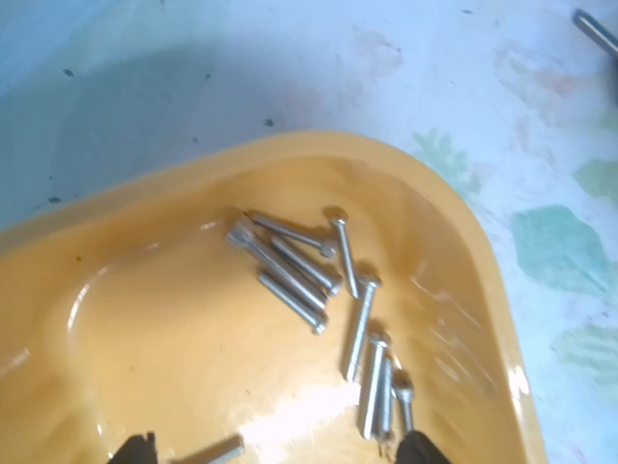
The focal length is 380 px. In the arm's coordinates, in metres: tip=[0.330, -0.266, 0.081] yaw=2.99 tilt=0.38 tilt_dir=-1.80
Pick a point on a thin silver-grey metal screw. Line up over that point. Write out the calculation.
Thin silver-grey metal screw: at (228, 449)
Going straight down, the gripper lands at: (270, 334)
Error right in the picture ≈ -0.018 m
Error up in the picture ≈ -0.047 m
Picture right, in the arm's axes = (cos(yaw), sin(yaw)) = (cos(2.99), sin(2.99)) = (-0.989, 0.151)
Picture up, in the arm's axes = (-sin(yaw), cos(yaw)) = (-0.151, -0.989)
Move = error right × picture right + error up × picture up = -0.018 × (-0.989, 0.151) + (-0.047) × (-0.151, -0.989) = (0.025, 0.044) m
New position = tip + move = (0.330, -0.266) + (0.025, 0.044) = (0.355, -0.222) m
Length of the move = √(0.025² + 0.044²) = 0.051 m
Already lined up (within 0.02 m)? 0.051 ≥ 0.02, so no
